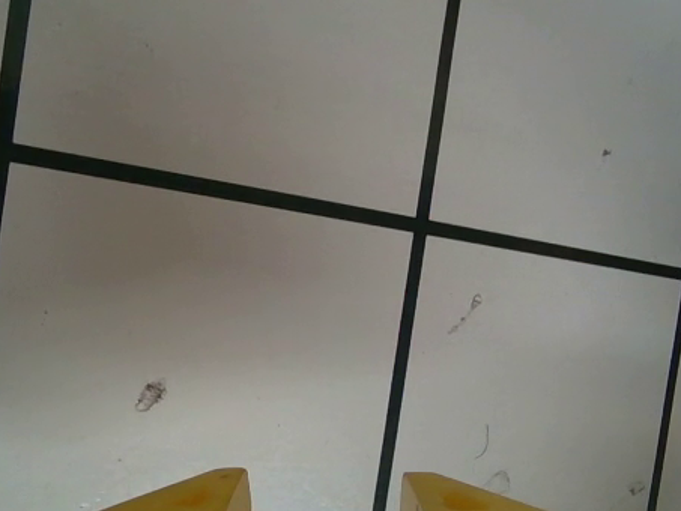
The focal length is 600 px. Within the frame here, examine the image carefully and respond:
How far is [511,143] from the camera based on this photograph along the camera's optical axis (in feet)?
0.551

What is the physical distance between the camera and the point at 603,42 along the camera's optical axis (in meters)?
0.179

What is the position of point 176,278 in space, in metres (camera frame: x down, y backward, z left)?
(0.005, -0.135, 0.037)

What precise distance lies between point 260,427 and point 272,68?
8.6 centimetres

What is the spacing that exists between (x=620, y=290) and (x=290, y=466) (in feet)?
0.372

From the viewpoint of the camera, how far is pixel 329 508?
15.0cm

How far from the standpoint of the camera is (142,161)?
0.131 m

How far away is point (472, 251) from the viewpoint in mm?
164

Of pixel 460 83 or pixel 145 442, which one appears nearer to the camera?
pixel 145 442

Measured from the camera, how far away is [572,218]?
0.579ft

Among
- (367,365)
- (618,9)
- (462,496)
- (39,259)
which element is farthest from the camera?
(618,9)

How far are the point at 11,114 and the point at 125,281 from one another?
1.63 inches

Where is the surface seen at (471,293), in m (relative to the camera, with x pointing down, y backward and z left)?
(0.011, -0.164, -0.036)

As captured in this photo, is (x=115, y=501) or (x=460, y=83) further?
(x=460, y=83)

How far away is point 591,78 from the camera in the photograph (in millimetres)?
178

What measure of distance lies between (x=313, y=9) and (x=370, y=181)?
0.142ft

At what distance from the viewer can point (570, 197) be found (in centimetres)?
17.6

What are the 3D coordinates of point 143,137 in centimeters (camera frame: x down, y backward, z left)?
(-2.6, -13.1, 4.4)

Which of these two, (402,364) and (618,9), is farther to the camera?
(618,9)

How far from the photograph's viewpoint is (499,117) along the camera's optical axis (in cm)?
16.6

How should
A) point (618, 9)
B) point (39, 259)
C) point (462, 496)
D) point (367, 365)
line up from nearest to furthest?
point (462, 496)
point (39, 259)
point (367, 365)
point (618, 9)

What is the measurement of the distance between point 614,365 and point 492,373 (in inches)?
1.77

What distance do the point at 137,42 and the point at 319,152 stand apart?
0.048 metres
